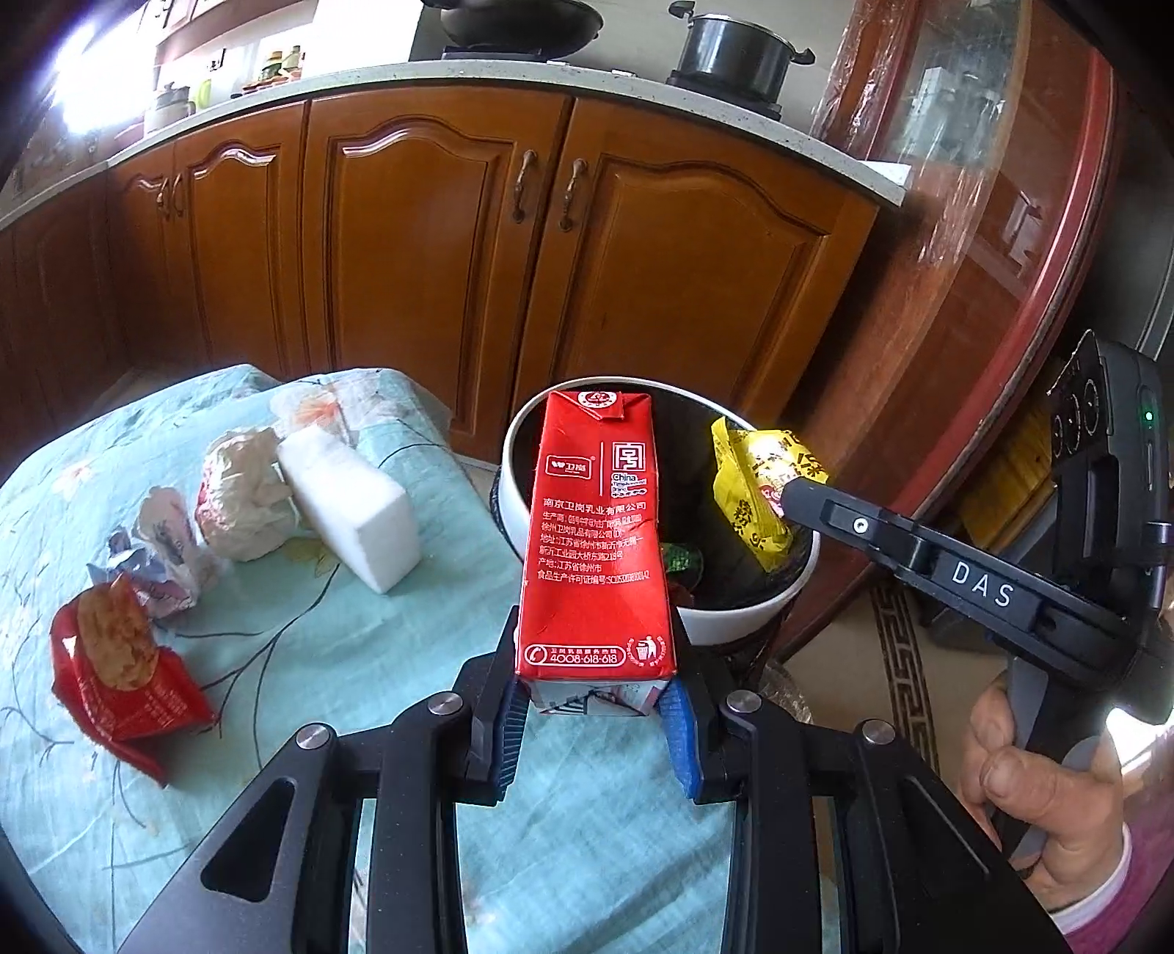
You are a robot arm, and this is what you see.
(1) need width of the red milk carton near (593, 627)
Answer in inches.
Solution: 1.2 in
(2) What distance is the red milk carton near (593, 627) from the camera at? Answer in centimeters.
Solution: 9.1 cm
